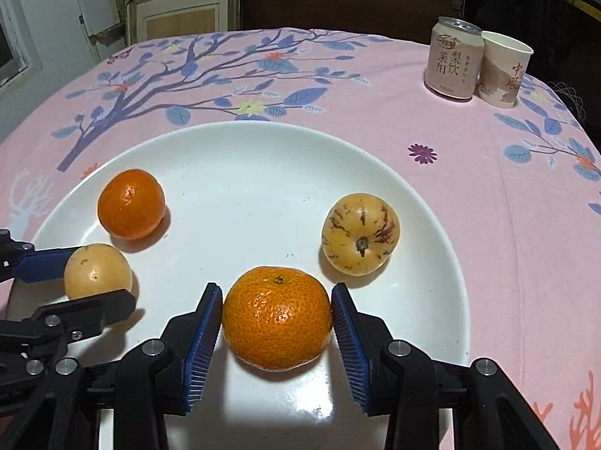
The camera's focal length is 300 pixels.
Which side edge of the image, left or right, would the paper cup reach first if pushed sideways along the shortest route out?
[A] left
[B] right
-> [B] right
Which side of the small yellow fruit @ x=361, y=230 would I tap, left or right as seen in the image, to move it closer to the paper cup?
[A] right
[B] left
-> [B] left
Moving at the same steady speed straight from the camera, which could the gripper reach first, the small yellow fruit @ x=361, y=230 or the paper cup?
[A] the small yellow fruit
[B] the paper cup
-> [A] the small yellow fruit
